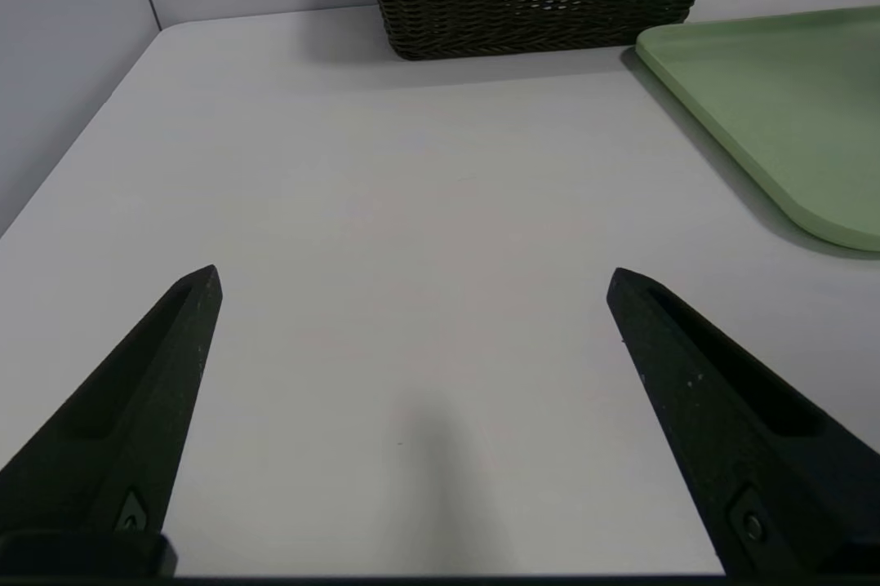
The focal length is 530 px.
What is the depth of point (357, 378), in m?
0.22
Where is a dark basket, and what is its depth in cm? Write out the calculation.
Pixel: (537, 27)
Endpoints: (385, 29), (644, 29)
Size in pixels = 644 − 385 = 259 px
Actual size ≈ 20.9 cm
Distance = focal length × actual size ÷ size in pixels = 530 × 20.9 ÷ 259 = 42.8 cm
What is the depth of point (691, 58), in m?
0.40
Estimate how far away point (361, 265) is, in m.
0.27
